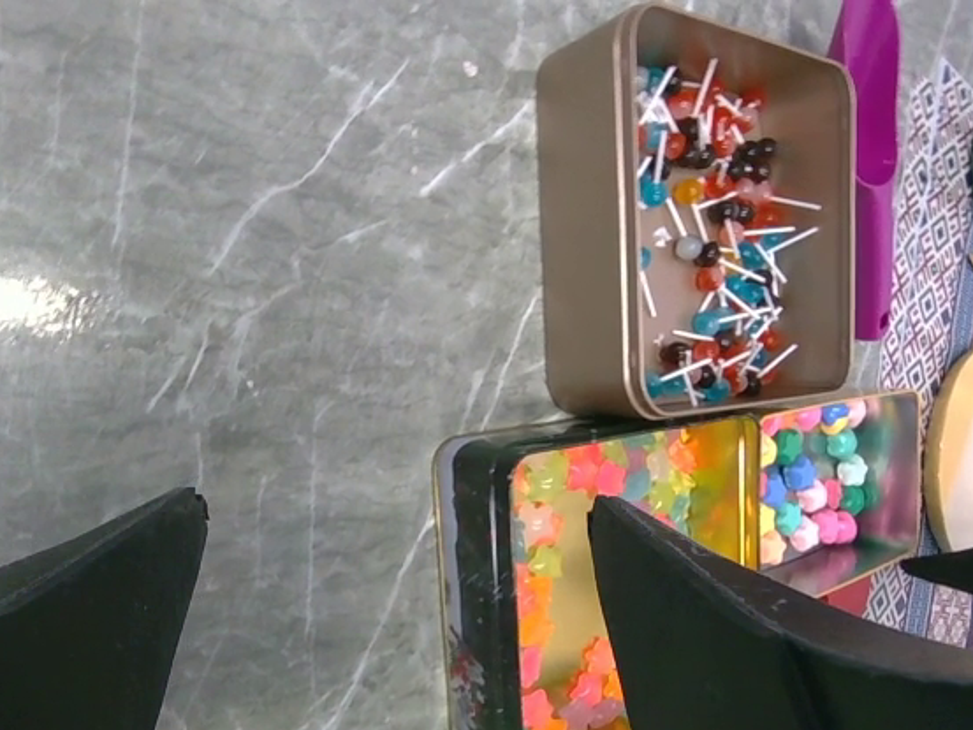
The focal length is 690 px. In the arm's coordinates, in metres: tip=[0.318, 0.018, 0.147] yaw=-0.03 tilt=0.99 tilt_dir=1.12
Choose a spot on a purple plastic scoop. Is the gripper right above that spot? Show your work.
Purple plastic scoop: pixel (866, 39)
Where the gripper would land: (222, 465)
Offset right in the image ≈ 0.361 m
Offset up in the image ≈ 0.245 m
Image right, in the arm's axes = (cos(yaw), sin(yaw)) = (cos(-0.03), sin(-0.03)) = (1.000, -0.030)
Image up, in the arm's axes = (-sin(yaw), cos(yaw)) = (0.030, 1.000)
Move = offset right × image right + offset up × image up = 0.361 × (1.000, -0.030) + 0.245 × (0.030, 1.000) = (0.368, 0.234) m
Goal = tip + move = (0.318, 0.018) + (0.368, 0.234) = (0.686, 0.252) m
Distance to move = √(0.368² + 0.234²) = 0.436 m
Lined up (within 0.02 m)? 0.436 ≥ 0.02, so no
